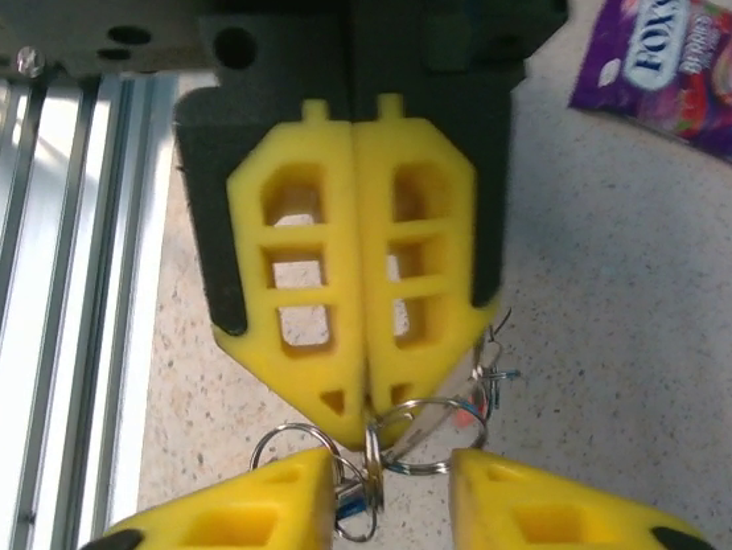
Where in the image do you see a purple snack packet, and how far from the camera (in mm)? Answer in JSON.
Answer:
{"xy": [694, 73], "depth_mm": 357}

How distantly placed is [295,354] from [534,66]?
0.362m

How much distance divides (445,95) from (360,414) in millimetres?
57

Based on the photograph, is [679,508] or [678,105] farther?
[678,105]

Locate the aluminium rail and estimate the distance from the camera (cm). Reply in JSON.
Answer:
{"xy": [53, 291], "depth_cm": 29.4}

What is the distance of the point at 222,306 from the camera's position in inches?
3.35

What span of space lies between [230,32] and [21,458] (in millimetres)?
277

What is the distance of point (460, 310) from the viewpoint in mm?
93

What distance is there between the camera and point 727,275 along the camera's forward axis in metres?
0.346

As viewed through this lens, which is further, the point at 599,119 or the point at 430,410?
the point at 599,119

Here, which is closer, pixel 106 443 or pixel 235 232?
pixel 235 232

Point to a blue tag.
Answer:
(353,503)

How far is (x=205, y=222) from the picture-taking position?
3.19 inches

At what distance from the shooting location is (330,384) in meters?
0.092

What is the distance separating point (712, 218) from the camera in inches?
14.13

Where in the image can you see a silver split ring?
(373, 452)

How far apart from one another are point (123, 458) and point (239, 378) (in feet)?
0.232

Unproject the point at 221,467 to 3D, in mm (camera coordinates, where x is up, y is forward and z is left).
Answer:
(-102, 275, 77)

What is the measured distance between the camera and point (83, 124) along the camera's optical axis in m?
0.326

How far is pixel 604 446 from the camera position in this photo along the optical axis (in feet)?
0.989

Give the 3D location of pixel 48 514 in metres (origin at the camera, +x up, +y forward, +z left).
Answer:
(-0.120, 0.261, 0.159)
